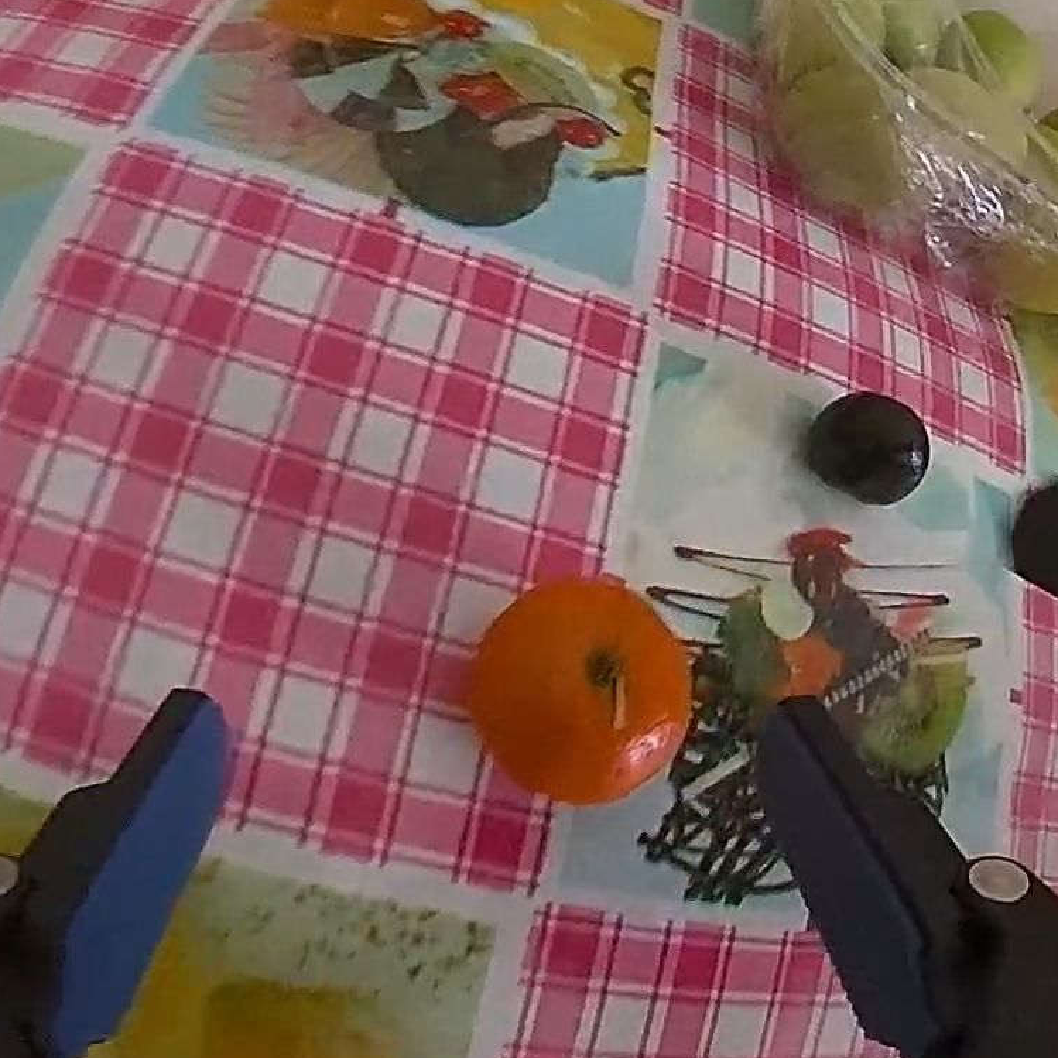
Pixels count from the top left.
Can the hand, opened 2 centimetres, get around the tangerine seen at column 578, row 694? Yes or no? No.
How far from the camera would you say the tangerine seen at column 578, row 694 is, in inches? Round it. Around 5 inches.
